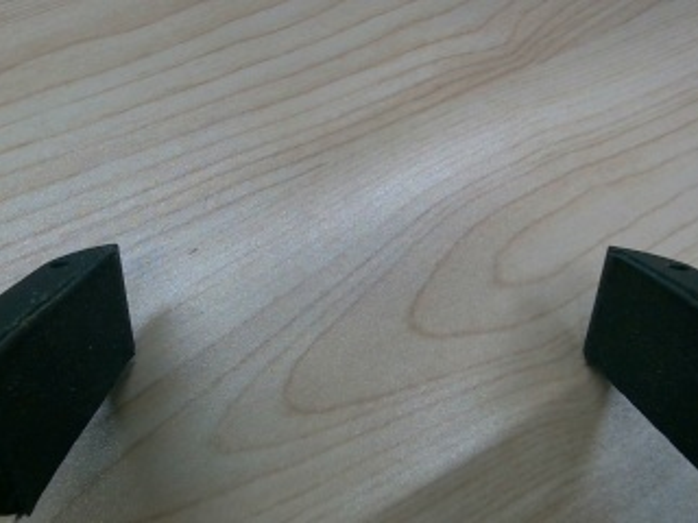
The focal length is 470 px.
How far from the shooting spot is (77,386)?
67 mm

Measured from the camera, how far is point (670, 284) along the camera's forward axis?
71 mm

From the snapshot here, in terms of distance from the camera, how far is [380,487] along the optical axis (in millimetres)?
85

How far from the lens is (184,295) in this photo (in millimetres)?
98

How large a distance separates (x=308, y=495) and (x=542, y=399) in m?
0.048

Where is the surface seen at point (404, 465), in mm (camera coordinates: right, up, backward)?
(10, -37, -87)

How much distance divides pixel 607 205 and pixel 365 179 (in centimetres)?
5.7

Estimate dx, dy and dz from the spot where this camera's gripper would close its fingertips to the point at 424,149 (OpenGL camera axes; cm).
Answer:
(1.5, 3.4, -0.4)

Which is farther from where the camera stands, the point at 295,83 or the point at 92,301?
the point at 295,83

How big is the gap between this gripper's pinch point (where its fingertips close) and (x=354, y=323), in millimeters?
17

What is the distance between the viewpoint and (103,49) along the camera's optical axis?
0.124 metres

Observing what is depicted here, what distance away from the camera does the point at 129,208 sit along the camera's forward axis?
0.105 meters

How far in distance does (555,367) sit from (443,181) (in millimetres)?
47

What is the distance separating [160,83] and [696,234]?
0.135m

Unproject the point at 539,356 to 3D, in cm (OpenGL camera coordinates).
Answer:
(3.8, -1.9, -9.8)

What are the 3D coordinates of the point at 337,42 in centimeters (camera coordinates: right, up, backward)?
(-0.3, 6.1, -13.0)

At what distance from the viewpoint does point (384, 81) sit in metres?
0.125

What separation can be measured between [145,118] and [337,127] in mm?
48

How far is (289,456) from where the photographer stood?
0.086 metres

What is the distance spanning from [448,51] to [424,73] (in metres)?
0.011

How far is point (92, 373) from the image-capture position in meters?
0.070

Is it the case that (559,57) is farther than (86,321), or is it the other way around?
(559,57)

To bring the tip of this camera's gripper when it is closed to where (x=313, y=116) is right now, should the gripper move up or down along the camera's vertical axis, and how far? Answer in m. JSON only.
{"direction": "up", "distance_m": 0.043}

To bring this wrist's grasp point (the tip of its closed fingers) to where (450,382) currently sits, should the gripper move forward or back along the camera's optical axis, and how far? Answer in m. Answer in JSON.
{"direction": "back", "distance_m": 0.019}

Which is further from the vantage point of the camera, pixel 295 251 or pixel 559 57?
pixel 559 57

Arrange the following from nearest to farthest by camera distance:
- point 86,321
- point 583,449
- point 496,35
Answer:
point 86,321
point 583,449
point 496,35

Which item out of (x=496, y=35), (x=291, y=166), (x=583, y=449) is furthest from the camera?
(x=496, y=35)
